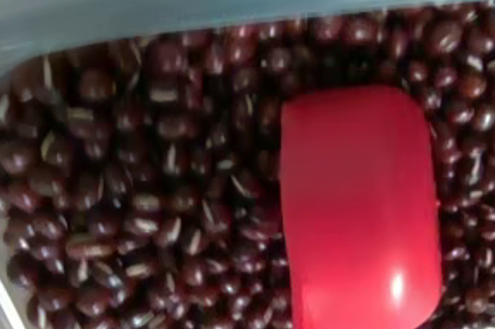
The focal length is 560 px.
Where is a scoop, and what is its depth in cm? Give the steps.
Pixel: (357, 192)
Edges: (287, 246), (437, 240)
Span in pixels = √((437 − 287)² + (246 − 240)²) = 150 px
Actual span ≈ 3.0 cm
Depth = focal length × actual span / span in pixels = 560 × 3.0 / 150 = 11.2 cm
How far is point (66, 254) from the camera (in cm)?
11.7
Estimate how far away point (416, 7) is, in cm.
11.4
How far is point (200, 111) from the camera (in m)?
0.11
